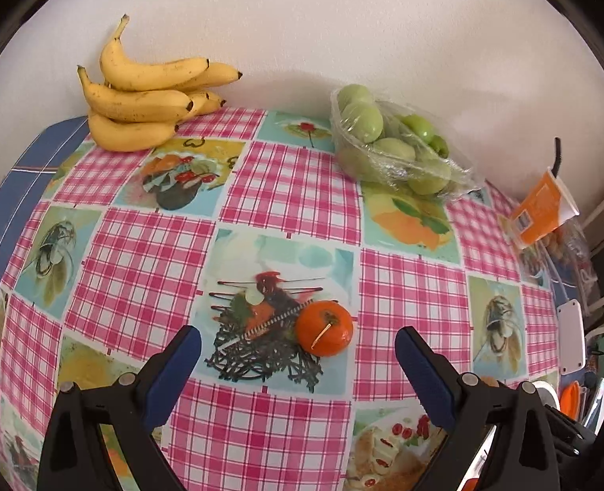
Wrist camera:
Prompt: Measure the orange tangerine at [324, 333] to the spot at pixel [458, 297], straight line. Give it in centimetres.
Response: It comes to 15 centimetres.

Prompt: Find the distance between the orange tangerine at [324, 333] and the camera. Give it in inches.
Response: Close to 5 inches.

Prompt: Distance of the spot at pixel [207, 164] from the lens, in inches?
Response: The spot at pixel [207, 164] sits about 9 inches away.

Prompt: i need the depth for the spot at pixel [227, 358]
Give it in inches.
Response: That's 6 inches.

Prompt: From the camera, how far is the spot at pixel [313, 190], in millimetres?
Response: 230 millimetres from the camera.

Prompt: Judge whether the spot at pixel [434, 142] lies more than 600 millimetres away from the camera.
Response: No

